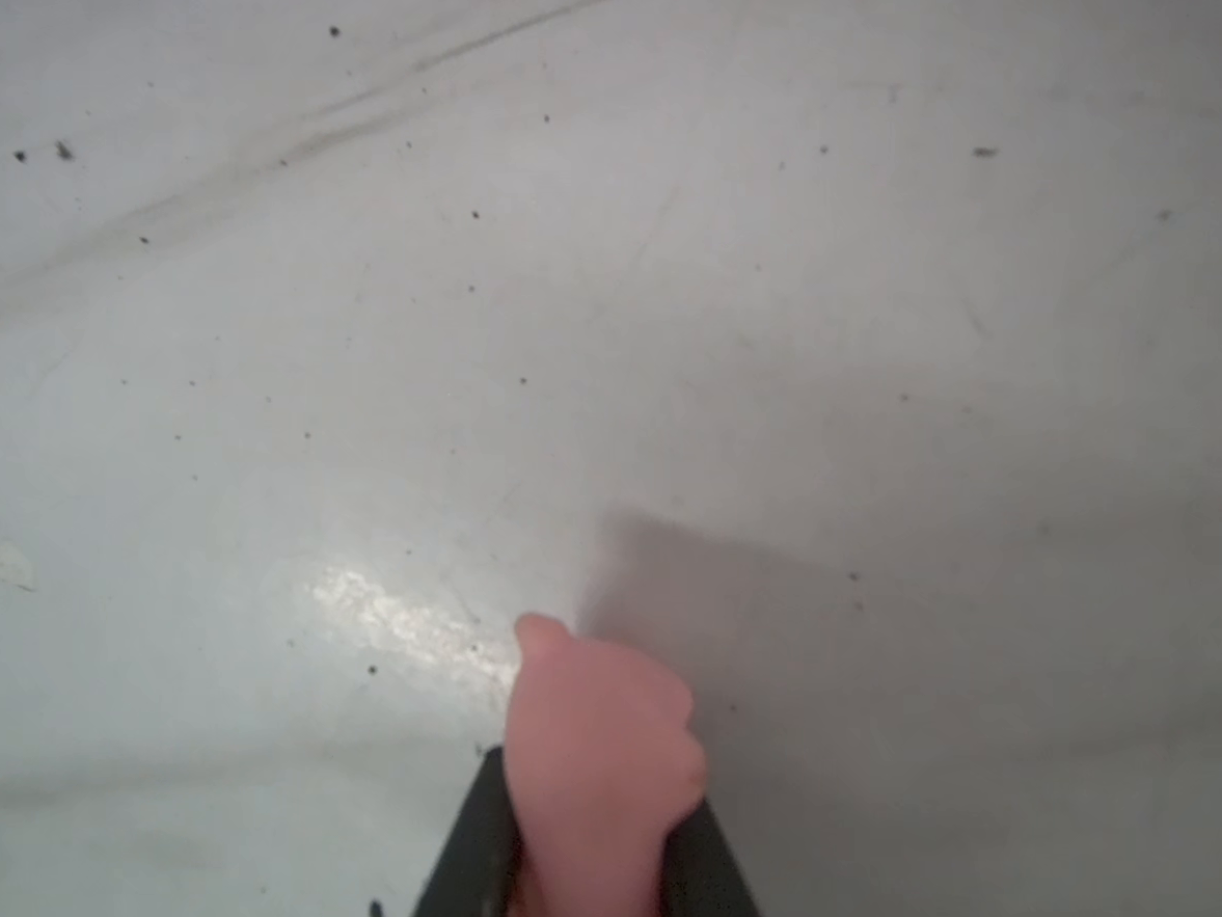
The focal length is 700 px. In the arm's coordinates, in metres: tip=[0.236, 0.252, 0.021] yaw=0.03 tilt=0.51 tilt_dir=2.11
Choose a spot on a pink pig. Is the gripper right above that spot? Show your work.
Pink pig: at (607, 764)
Going straight down, the gripper lands at: (570, 784)
Offset right in the picture ≈ 0.008 m
Offset up in the picture ≈ 0.012 m
Picture right, in the arm's axes = (cos(yaw), sin(yaw)) = (cos(0.03), sin(0.03)) = (1.000, 0.030)
Picture up, in the arm's axes = (-sin(yaw), cos(yaw)) = (-0.030, 1.000)
Move = offset right · picture right + offset up · picture up = 0.008 · (1.000, 0.030) + 0.012 · (-0.030, 1.000) = (0.008, 0.012) m
Goal = tip + move = (0.236, 0.252) + (0.008, 0.012) = (0.244, 0.264) m
Distance to move = √(0.008² + 0.012²) = 0.014 m
Lined up (within 0.02 m)? 0.014 < 0.02, so yes
